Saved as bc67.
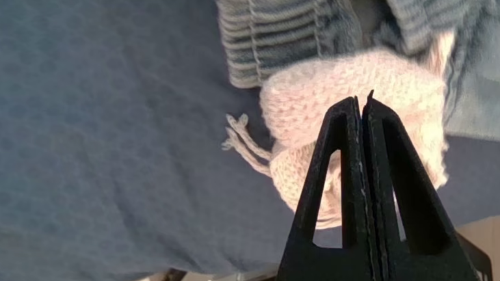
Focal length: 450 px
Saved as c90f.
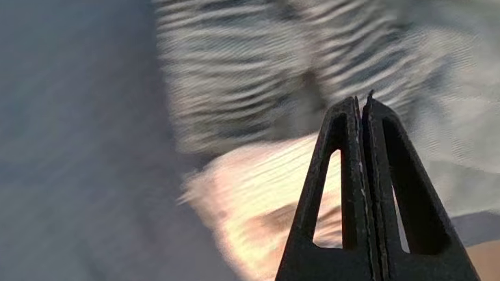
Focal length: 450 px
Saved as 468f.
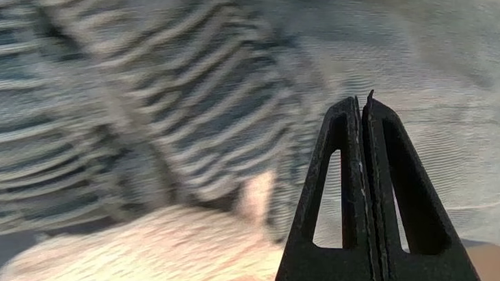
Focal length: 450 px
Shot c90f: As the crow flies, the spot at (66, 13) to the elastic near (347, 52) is 12.4 cm.
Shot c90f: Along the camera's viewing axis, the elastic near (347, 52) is 18.3 cm out.
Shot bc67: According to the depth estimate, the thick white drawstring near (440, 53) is 13.9 cm from the camera.
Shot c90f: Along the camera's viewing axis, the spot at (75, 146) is 21.6 cm out.
